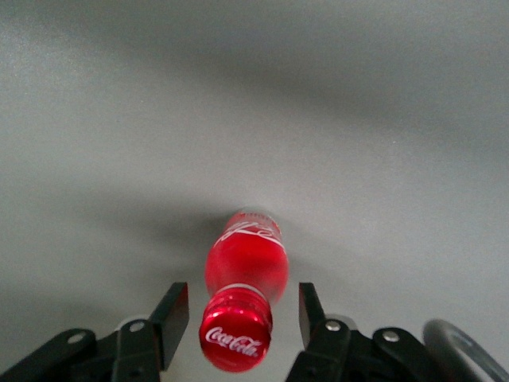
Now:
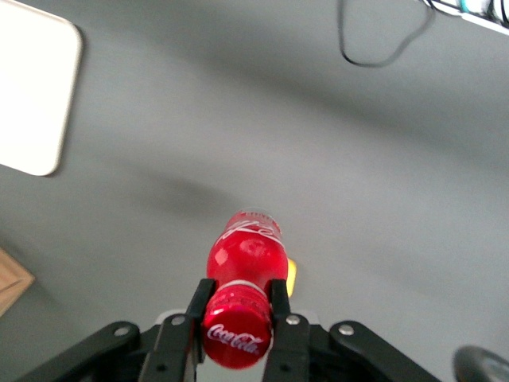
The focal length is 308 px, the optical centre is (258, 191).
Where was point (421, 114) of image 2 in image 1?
[344, 56]
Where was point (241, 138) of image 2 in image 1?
[28, 121]
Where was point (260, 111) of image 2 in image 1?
[57, 69]
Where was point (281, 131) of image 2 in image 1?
[98, 103]
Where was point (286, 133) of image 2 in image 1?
[108, 105]
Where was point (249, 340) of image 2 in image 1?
moved
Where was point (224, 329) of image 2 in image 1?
moved
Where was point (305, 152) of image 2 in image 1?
[146, 137]
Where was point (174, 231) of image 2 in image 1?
out of view
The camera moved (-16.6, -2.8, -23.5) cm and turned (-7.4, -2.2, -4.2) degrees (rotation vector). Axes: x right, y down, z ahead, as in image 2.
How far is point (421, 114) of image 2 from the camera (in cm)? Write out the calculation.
In image 1: (344, 56)
Lens distortion: small
With the camera's turn undone = (344, 56) rotated by (7.4, 2.2, 4.2) degrees = (375, 11)
Parallax in y = 11 - 114 = -103 px
Pixels from centre = 11 - 191 = -180 px
Depth = (focal length * move down - pixels from centre * move ahead) / parallax = (308 * (-2.8) - (-180) * (-23.5)) / (-103) = (-862.4 - 4230) / (-103) = -5092.4 / (-103) = 49.4 cm
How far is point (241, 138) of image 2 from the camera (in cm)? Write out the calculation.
In image 1: (28, 121)
Lens distortion: small
With the camera's turn undone = (28, 121) rotated by (7.4, 2.2, 4.2) degrees = (44, 63)
Parallax in x = 44 - 241 = -197 px
Pixels from centre = 44 - 258 = -214 px
Depth = (focal length * move right - pixels from centre * move ahead) / parallax = (308 * (-16.6) - (-214) * (-23.5)) / (-197) = (-5112.8 - 5029) / (-197) = -10141.8 / (-197) = 51.5 cm
